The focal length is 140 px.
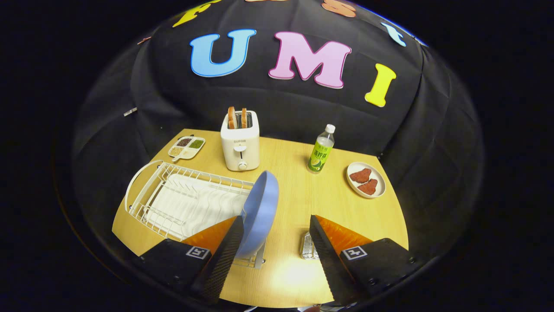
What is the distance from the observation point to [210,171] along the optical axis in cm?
44.9

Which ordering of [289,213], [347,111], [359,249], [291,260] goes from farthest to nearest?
[347,111], [289,213], [291,260], [359,249]

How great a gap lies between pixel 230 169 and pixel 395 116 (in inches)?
37.65

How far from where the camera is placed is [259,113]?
2.108ft

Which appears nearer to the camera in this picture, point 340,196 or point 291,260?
point 291,260

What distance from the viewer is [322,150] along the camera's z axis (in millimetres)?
433

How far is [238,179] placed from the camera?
44.3 cm

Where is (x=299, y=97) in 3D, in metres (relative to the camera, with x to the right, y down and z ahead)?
(0.085, -0.336, 0.581)

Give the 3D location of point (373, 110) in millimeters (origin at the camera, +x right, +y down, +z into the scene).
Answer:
(505, -318, 605)

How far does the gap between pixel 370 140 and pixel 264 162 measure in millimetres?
674

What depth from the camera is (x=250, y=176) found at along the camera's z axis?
45.9 cm

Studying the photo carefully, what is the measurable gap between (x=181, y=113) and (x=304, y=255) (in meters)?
0.91

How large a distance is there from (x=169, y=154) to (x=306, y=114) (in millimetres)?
668

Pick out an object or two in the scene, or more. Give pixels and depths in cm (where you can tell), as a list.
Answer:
- small wire basket [306,248]
- divided snack dish [186,147]: 51.8 cm
- white toaster [240,145]: 39.0 cm
- light blue plate [261,212]
- green-labelled bottle [321,150]: 43.5 cm
- white wire dish rack [181,195]

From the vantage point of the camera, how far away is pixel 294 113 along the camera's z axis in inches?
25.15

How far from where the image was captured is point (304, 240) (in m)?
0.29

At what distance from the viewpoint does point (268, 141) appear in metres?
0.63

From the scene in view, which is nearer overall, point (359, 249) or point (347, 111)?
point (359, 249)
